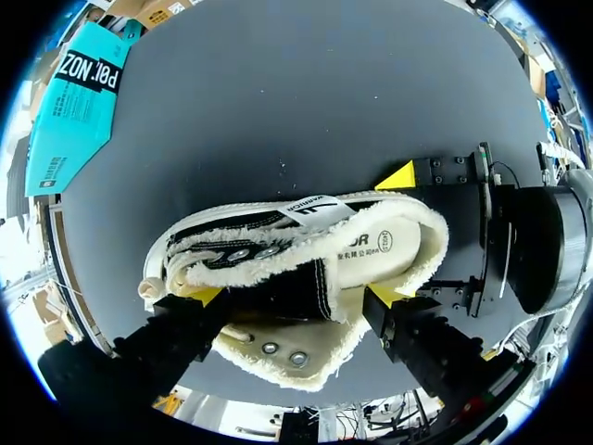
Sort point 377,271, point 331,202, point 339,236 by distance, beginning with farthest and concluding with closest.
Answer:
point 377,271, point 331,202, point 339,236

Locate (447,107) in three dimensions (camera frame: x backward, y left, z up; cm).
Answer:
(-13.5, -15.5, 11.5)

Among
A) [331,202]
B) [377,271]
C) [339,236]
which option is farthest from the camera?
[377,271]

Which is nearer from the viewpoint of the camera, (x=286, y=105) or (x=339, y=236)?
(x=339, y=236)

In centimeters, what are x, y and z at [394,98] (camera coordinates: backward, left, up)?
(-14.2, -8.9, 11.0)

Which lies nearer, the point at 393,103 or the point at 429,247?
the point at 429,247

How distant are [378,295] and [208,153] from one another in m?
0.17

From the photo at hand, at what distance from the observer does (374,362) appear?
0.18m

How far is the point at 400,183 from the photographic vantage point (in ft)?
0.43

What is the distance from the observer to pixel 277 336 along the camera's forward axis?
97 mm

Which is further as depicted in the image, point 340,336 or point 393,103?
point 393,103

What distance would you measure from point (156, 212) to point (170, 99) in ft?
0.43

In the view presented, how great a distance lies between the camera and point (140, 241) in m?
0.18

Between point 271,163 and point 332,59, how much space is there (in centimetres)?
12.1

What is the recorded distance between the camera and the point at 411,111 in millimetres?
141

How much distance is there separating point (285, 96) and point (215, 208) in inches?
4.52

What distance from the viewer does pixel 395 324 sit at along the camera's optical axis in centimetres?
6.3

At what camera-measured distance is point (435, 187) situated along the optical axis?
0.15m

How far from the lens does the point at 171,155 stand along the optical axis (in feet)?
0.55

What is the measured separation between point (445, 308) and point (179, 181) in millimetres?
267

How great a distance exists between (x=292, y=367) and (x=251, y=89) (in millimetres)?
214

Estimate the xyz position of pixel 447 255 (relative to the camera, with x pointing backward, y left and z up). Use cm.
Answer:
(-15.5, -15.1, -3.8)

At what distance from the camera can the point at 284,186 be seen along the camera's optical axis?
16.0 centimetres
